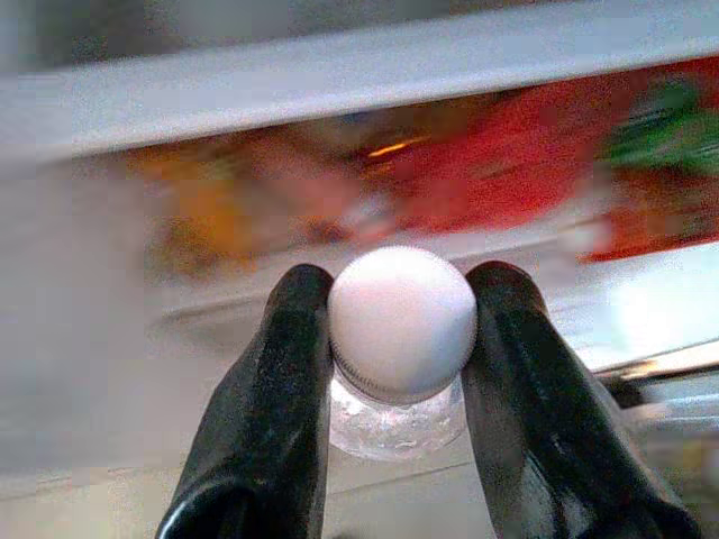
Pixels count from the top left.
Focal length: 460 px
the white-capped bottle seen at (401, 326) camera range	8.1 cm
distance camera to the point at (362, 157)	34.7 cm
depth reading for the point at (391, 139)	34.6 cm
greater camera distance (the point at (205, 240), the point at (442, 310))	the point at (205, 240)
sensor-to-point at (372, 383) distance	8.1 cm
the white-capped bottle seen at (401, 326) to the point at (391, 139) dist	28.6 cm
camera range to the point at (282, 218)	36.2 cm
